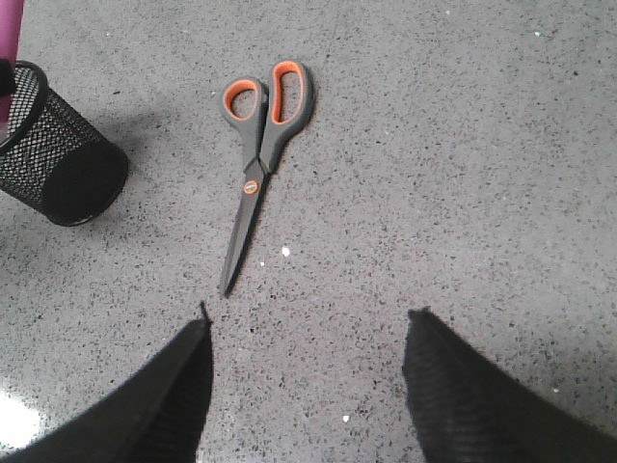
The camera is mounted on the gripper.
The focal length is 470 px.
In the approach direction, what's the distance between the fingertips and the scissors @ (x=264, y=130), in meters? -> about 0.261 meters
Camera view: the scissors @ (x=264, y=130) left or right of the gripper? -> left
